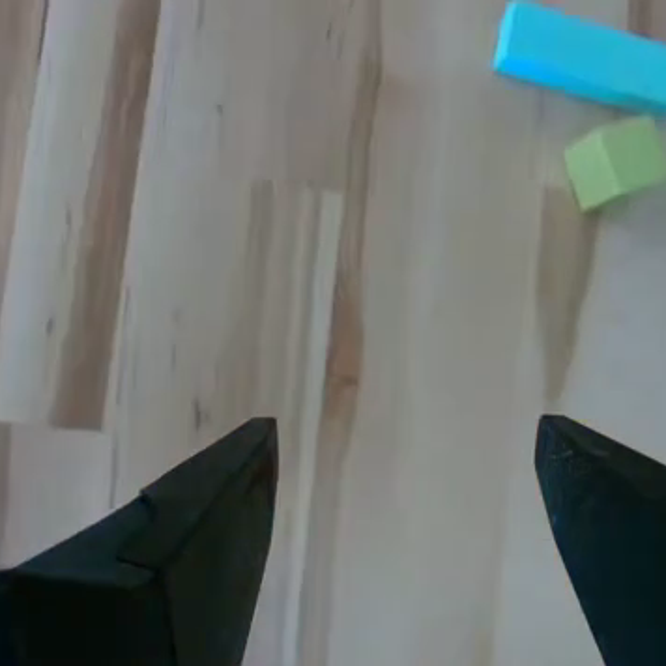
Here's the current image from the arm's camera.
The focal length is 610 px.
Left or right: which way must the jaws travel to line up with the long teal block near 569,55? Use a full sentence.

To center on the long teal block near 569,55, the arm must translate right.

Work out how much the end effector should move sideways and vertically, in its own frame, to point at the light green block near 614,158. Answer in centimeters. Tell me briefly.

It's 10.1 cm right and 4.1 cm up.

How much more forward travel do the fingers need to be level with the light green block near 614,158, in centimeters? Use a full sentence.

The along-axis distance from the fingertips to the light green block near 614,158 works out to 18.1 cm.

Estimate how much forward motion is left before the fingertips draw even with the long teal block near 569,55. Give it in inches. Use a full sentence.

In the gripper's forward direction, the gap from the tips to the long teal block near 569,55 measures 8.4 in.

